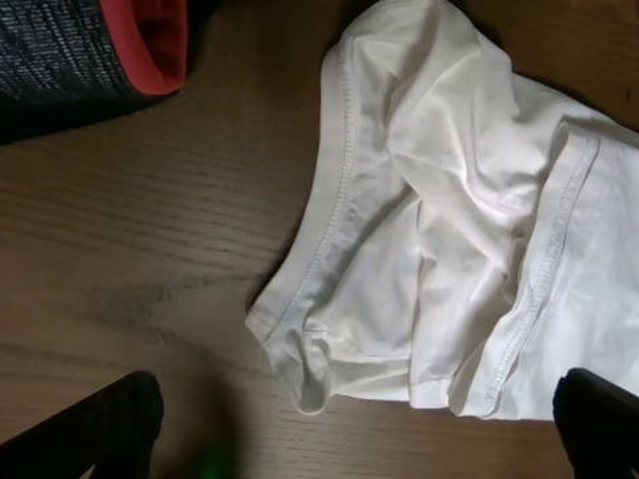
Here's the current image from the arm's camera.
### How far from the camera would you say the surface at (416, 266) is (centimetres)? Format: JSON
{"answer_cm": 26.6}

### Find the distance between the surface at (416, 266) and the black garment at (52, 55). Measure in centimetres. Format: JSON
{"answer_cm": 20.6}

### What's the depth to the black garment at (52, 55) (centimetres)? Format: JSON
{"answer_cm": 12.3}

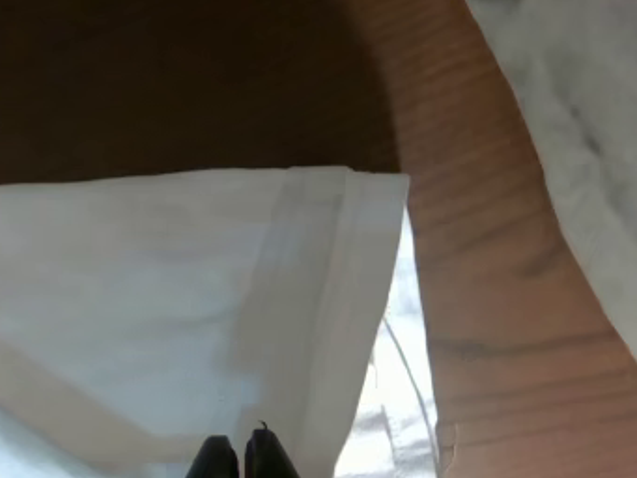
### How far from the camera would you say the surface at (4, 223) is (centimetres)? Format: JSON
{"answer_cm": 21.3}

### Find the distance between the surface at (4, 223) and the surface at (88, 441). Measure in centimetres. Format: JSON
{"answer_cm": 9.4}

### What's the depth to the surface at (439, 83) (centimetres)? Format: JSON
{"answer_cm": 21.8}

